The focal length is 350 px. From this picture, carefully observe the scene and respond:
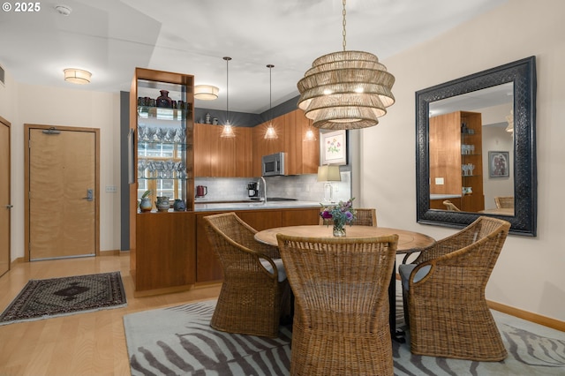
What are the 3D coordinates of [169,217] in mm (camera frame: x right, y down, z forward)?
(-1181, 310, 3641)

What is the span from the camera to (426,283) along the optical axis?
222cm

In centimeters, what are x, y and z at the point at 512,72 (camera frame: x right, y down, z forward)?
(194, -97, 292)

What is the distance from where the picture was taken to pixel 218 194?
7.02 metres

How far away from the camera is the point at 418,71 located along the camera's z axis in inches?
152

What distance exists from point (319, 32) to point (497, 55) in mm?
1640

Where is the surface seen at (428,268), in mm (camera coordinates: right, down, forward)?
(1034, 571, 2455)

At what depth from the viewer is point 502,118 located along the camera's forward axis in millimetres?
3055

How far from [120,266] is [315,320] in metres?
4.01

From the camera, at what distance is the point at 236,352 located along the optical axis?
232cm

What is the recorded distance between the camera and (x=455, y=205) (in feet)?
11.4

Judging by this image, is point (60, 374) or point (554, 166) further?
point (554, 166)

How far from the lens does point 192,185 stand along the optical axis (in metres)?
3.77

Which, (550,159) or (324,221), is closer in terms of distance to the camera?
(550,159)

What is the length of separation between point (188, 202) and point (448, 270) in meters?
2.71

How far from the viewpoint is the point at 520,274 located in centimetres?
296

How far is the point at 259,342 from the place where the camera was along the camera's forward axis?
8.06ft

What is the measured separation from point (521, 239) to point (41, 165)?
6.25m

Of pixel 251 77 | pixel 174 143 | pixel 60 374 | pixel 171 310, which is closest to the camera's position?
pixel 60 374

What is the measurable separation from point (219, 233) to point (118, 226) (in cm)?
394

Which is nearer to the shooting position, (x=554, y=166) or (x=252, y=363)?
(x=252, y=363)

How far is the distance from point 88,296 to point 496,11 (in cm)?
472

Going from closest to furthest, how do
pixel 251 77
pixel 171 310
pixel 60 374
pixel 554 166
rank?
pixel 60 374
pixel 554 166
pixel 171 310
pixel 251 77
